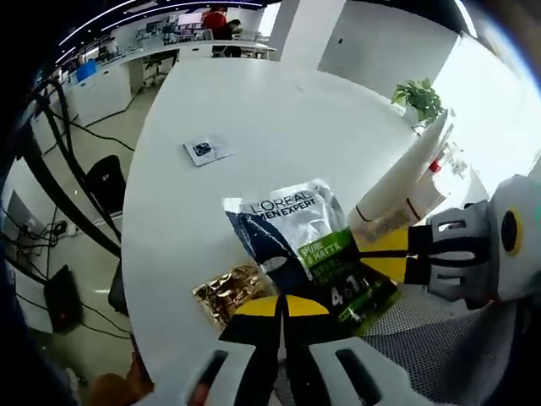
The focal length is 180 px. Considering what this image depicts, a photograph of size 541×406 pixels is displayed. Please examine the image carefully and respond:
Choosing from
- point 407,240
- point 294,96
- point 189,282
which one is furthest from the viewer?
point 294,96

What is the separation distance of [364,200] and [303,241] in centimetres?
9.7

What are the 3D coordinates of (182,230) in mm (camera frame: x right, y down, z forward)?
(-100, 17, 165)

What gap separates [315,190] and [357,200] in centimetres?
12.6

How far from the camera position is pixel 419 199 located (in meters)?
0.141

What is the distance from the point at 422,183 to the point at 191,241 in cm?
24.1

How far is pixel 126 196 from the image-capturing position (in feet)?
0.537

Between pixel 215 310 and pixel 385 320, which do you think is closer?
pixel 215 310

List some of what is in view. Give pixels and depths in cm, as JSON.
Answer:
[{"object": "white table", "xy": [254, 128], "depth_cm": 28.9}]

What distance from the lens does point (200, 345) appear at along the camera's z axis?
4.46 inches

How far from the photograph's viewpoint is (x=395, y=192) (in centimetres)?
14.7

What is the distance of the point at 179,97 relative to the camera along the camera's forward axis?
1.034ft

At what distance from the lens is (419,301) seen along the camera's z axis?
0.570 ft

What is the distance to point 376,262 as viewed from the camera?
13.3 centimetres

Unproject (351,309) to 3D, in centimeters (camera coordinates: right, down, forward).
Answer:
(5.9, 7.9, 12.3)

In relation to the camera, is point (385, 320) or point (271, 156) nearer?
point (385, 320)

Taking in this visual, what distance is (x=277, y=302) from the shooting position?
9.7 cm

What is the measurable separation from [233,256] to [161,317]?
0.095 metres
